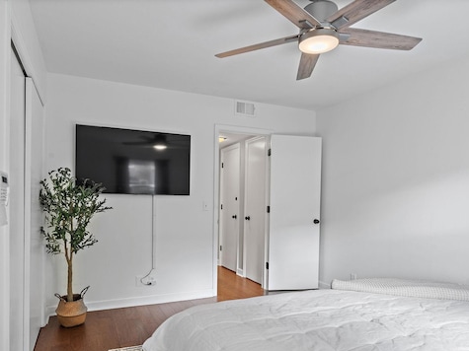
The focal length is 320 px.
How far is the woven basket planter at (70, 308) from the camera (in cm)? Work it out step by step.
Edges: (88, 286), (61, 326)
Physical size: about 44.4 cm
Size in pixels = sqrt((88 - 61)^2 + (326 - 286)^2) = 48 px
Depth = focal length * physical size / size in pixels = 320 * 44.4 / 48 = 296.0 cm
